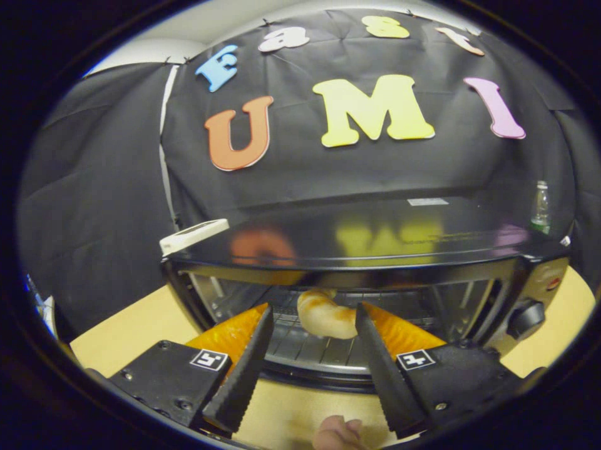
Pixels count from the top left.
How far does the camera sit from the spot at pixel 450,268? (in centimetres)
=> 7.7 centimetres
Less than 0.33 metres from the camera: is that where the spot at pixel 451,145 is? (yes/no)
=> No
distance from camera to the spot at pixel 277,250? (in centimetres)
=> 14.5 centimetres
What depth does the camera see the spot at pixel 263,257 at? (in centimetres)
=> 13.4 centimetres
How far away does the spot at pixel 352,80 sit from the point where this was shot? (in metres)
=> 0.493 metres
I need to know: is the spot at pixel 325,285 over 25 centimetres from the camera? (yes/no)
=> No
